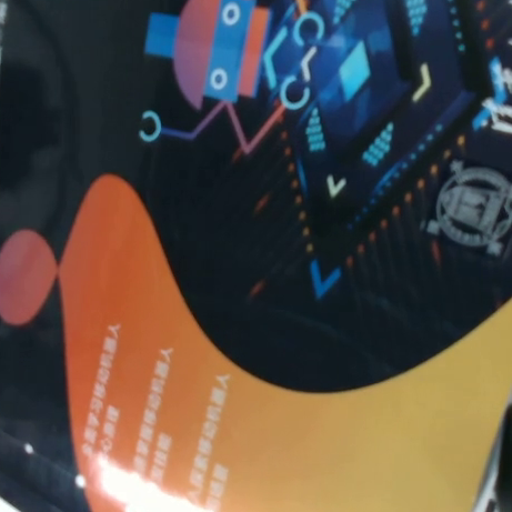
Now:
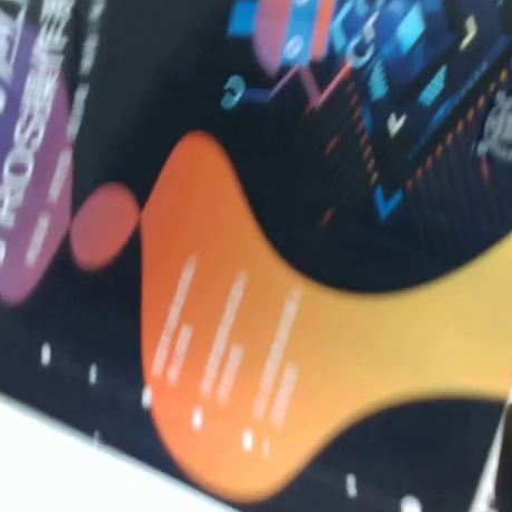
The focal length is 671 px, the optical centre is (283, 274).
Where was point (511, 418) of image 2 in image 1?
on the gripper
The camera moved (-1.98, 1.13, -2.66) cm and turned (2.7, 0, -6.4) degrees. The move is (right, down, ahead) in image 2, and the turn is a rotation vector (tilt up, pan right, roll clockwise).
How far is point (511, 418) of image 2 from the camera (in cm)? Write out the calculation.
Same point in image 1: it moves with the camera, so can't triangulate
Depth by eye ≈ 11.3 cm
